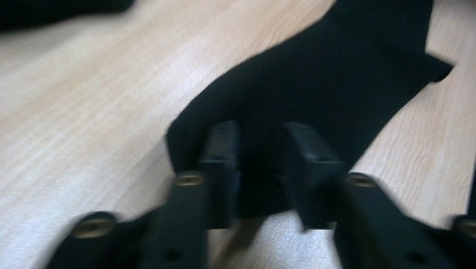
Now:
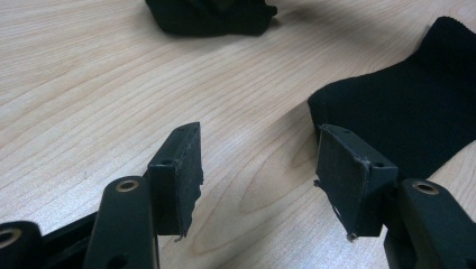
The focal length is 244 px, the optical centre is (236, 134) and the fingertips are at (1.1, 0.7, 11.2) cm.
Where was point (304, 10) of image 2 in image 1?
out of view
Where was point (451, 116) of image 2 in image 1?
[374, 84]
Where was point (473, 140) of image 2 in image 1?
[396, 112]
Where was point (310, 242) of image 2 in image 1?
out of view
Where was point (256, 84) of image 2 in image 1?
[115, 88]
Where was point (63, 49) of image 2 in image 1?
out of view
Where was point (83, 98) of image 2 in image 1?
out of view
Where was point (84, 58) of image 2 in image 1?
out of view
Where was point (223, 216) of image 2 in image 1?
out of view
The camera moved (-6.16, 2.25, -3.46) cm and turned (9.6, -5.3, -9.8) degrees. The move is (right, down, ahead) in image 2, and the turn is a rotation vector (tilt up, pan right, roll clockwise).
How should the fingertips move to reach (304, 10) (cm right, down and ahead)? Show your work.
In image 1: out of view, so can't triangulate
Depth by eye ~ 24.0 cm
Right of the camera ~ 6.7 cm
Down from the camera ~ -12.4 cm
From the fingertips = (right, down, depth) - fingertips = (6.7, -12.4, 24.0) - (1.1, 0.7, 11.2) = (5.6, -13.1, 12.8) cm
Between the fingers? no
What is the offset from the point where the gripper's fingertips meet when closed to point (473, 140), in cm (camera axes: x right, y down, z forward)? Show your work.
In image 1: (396, 112)
Lens distortion: small
With the camera's turn undone = (396, 112) rotated by (-9.6, 5.3, 9.8) degrees = (430, 185)
Parallax in y = 185 - 140 = 45 px
Pixels from centre = 185 - 134 = 51 px
Depth = (focal length * move down - pixels from centre * move ahead) / parallax = (244 * 2.25 - 51 * (-3.46)) / 45 = (549 - (-176.46)) / 45 = 725.46 / 45 = 16.1 cm
Right of the camera ~ 15.8 cm
Down from the camera ~ 0.4 cm
From the fingertips = (right, down, depth) - fingertips = (15.8, 0.4, 16.1) - (1.1, 0.7, 11.2) = (14.7, -0.3, 4.9) cm
Between the fingers? no
